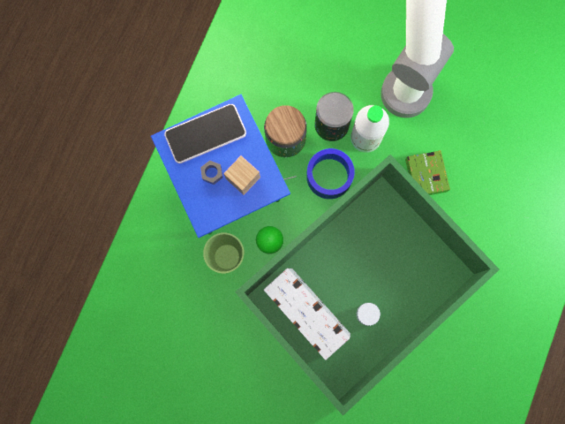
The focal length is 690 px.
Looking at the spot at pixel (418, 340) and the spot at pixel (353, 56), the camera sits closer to the spot at pixel (418, 340).
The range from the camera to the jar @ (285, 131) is 1.36 metres.
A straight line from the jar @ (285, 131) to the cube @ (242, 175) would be 0.15 metres long.
